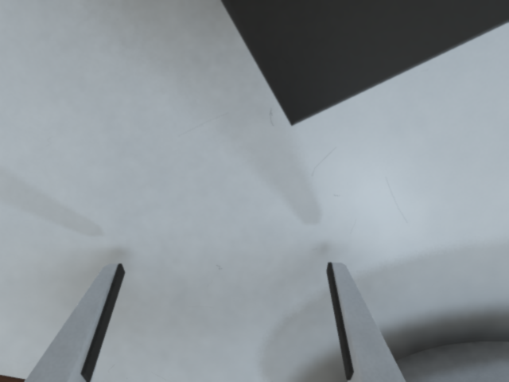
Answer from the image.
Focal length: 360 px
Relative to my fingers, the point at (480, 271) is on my right.
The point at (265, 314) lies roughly 0.054 metres from the fingertips.
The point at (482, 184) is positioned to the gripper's right.
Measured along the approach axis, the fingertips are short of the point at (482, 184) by 0.013 metres.
